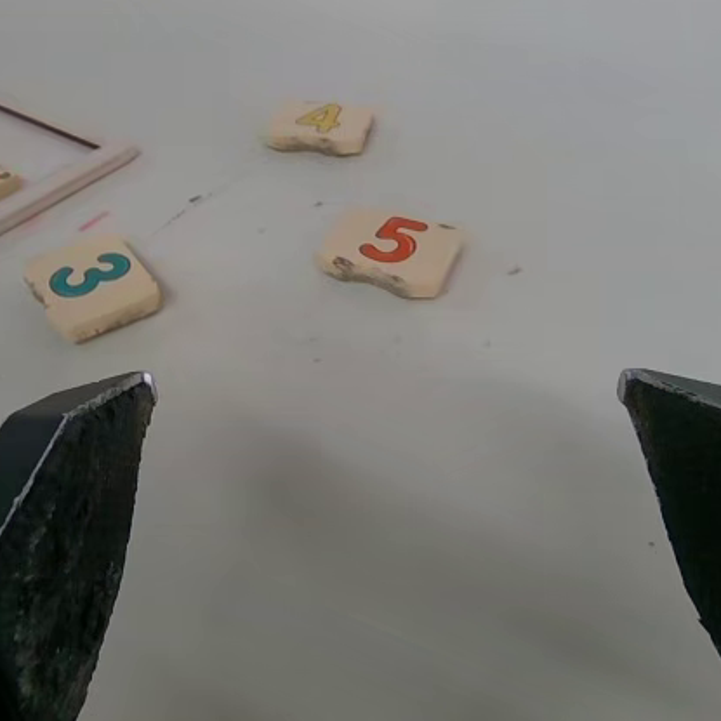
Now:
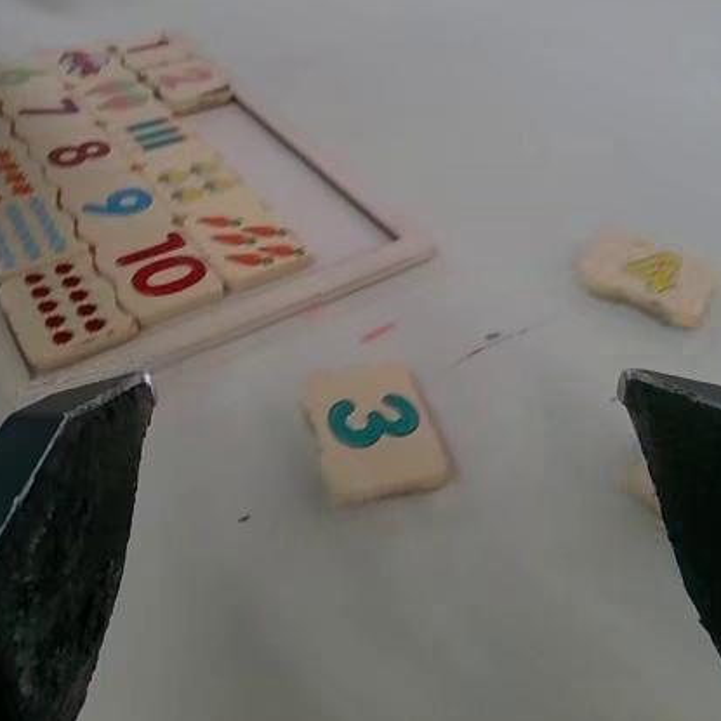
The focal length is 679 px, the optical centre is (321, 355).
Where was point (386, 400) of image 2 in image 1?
[100, 259]
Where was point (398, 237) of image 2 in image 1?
[100, 146]
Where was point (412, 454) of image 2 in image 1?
[127, 289]
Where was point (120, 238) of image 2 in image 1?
out of view
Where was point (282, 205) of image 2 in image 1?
out of view
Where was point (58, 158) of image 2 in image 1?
out of view
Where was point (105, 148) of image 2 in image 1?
out of view
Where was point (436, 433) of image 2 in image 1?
[148, 271]
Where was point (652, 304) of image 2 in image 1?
[322, 142]
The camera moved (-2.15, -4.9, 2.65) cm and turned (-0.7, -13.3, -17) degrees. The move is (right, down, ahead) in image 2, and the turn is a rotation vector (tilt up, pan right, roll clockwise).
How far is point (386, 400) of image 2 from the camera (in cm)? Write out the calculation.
Match in image 1: (100, 259)
Lens distortion: small
Without the rotation = (100, 259) rotated by (0.7, 13.3, 17) degrees = (299, 219)
Disparity in y = 219 - 400 = -181 px
Pixels from centre = 219 - 355 = -136 px
Depth = (focal length * move down - pixels from centre * move ahead) / disparity = (679 * (-4.9) - (-136) * 2.65) / (-181) = (-3327.1 - (-360.4)) / (-181) = -2966.7 / (-181) = 16.4 cm
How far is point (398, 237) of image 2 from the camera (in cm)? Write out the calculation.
Match in image 1: (100, 146)
Lens distortion: small
Without the rotation = (100, 146) rotated by (0.7, 13.3, 17) degrees = (331, 114)
Disparity in y = 114 - 237 = -123 px
Pixels from centre = 114 - 355 = -241 px
Depth = (focal length * move down - pixels from centre * move ahead) / disparity = (679 * (-4.9) - (-241) * 2.65) / (-123) = (-3327.1 - (-638.65)) / (-123) = -2688.45 / (-123) = 21.9 cm
